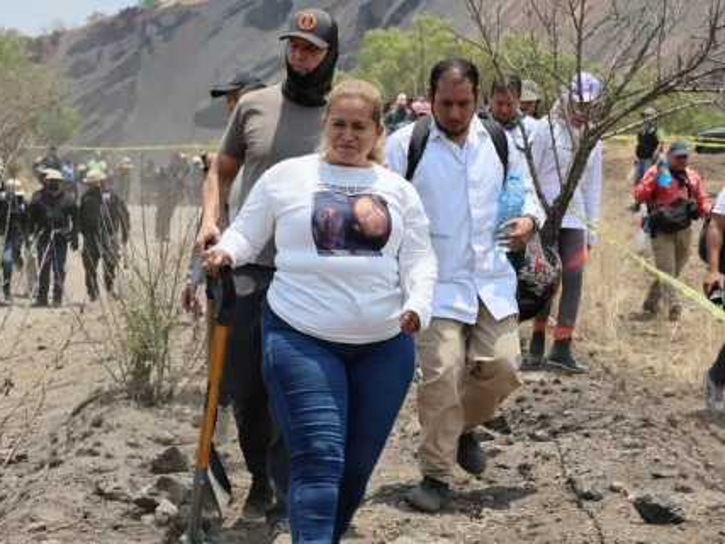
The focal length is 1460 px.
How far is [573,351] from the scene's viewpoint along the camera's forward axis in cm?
1038

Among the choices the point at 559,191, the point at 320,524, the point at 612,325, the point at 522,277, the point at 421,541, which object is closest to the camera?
the point at 320,524

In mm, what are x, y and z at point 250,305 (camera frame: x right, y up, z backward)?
(-394, -116, -5135)

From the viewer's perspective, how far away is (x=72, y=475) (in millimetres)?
6180

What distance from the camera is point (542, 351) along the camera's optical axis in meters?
9.34

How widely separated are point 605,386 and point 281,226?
183 inches

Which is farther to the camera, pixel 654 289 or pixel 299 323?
pixel 654 289

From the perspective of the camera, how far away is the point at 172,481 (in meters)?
5.73

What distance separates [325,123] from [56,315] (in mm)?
12574

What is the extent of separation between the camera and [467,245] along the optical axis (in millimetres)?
5712

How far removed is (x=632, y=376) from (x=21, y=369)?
516cm

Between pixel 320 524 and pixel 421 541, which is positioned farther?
pixel 421 541

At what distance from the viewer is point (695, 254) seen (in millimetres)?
17818

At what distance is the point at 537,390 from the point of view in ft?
27.6

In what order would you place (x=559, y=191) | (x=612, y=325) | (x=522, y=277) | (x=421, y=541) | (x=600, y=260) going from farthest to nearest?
(x=600, y=260) → (x=612, y=325) → (x=559, y=191) → (x=522, y=277) → (x=421, y=541)

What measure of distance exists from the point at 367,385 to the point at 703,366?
592 centimetres

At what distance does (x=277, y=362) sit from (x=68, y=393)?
574cm

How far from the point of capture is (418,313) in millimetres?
4315

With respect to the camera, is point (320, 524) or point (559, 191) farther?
point (559, 191)

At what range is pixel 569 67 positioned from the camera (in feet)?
32.7

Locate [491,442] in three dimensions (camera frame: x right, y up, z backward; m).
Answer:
(0.64, -0.84, -7.22)

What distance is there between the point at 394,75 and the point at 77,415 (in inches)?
2621

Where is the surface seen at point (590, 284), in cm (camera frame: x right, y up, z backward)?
(199, -11, -1273)
